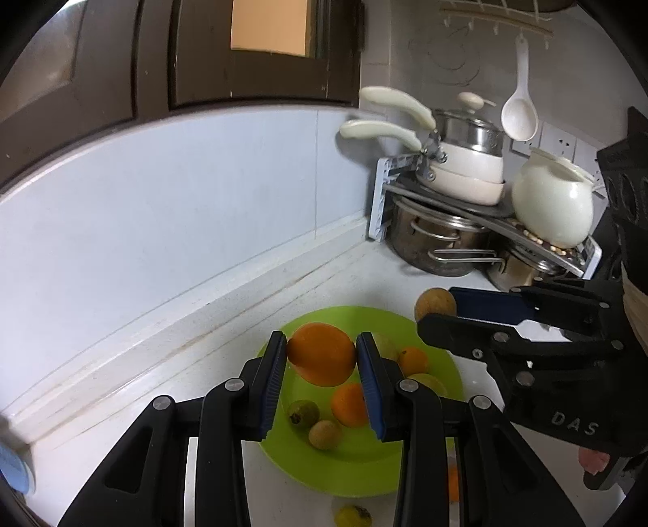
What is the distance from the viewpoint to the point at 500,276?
359mm

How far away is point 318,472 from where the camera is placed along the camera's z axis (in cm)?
15.4

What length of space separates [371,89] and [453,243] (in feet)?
0.835

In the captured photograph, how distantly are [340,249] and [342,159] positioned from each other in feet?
0.503

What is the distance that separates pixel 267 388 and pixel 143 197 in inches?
8.13

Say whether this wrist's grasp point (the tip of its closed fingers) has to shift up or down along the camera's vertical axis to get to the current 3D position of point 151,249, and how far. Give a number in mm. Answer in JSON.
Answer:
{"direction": "up", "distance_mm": 60}

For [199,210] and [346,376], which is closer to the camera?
[346,376]

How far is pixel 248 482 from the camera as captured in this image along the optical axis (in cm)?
15.2

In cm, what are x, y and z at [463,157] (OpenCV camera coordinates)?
(21.5, -17.8, 30.2)

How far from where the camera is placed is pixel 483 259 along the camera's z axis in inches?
12.98

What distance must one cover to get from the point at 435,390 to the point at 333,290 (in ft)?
0.703

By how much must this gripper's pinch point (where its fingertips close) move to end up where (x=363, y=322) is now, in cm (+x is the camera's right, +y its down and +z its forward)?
(5.2, 2.2, 16.4)

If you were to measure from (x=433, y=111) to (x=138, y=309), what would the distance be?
49.6cm

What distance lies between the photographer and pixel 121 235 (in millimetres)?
174

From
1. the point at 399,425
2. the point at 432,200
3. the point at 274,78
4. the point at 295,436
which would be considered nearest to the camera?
the point at 399,425

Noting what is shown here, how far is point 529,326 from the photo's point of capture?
0.295 meters

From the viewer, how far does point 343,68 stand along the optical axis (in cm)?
33.6

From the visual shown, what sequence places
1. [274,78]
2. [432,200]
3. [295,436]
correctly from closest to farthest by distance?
[295,436], [274,78], [432,200]

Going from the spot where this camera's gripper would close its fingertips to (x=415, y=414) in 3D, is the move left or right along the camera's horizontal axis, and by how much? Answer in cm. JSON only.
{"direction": "right", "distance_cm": 2.8}

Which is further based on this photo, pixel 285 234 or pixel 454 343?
pixel 285 234

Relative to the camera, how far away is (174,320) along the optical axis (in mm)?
244

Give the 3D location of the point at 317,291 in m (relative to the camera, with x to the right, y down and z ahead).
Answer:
(-0.006, 0.023, 0.361)

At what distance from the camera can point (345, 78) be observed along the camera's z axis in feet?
1.152

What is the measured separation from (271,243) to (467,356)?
282mm

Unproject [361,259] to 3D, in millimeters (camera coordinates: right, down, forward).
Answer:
(71, -27, 431)

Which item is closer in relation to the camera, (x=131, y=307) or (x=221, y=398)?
(x=221, y=398)

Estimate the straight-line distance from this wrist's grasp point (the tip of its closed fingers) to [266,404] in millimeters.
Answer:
61
